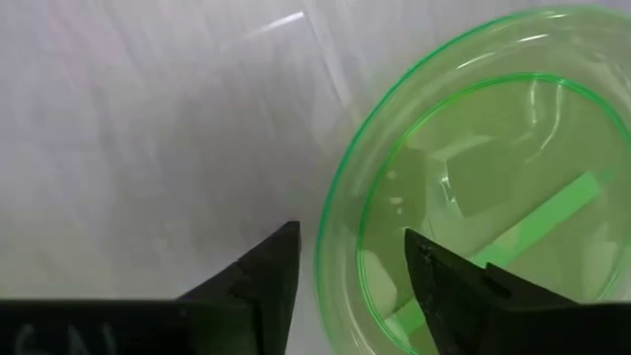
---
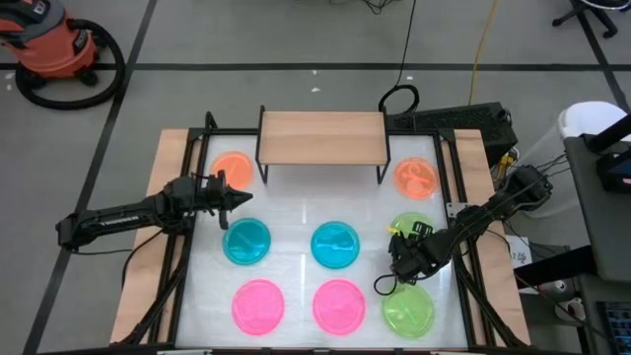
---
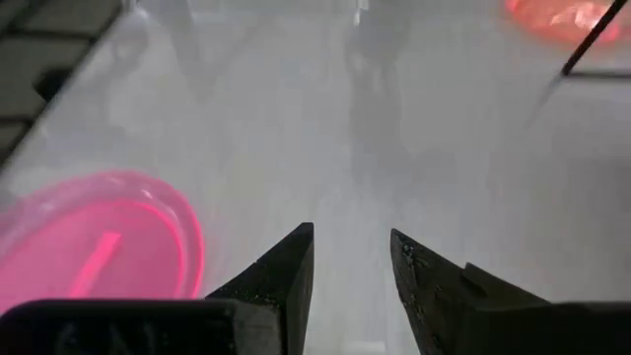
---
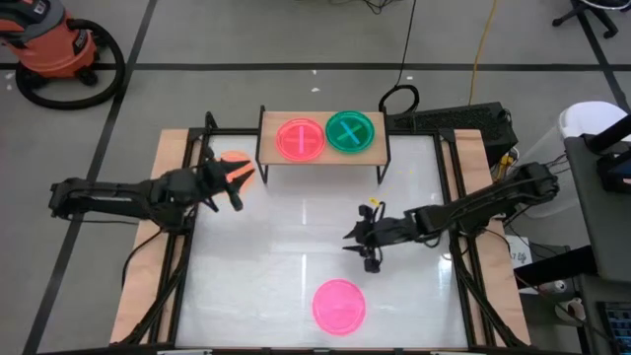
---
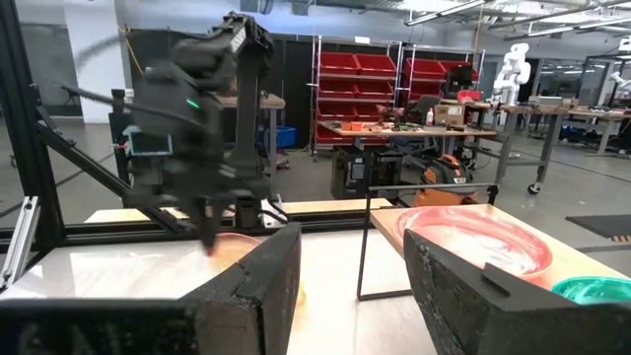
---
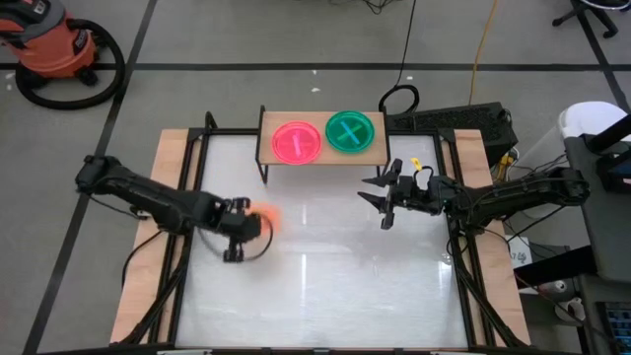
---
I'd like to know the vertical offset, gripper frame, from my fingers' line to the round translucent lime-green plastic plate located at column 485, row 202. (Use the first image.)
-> up: 4 mm
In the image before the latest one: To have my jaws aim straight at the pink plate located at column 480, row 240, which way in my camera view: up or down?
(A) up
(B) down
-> (B)
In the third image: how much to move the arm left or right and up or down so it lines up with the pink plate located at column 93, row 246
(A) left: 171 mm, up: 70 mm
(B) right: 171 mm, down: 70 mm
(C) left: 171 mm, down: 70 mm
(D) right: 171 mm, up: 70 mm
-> (C)
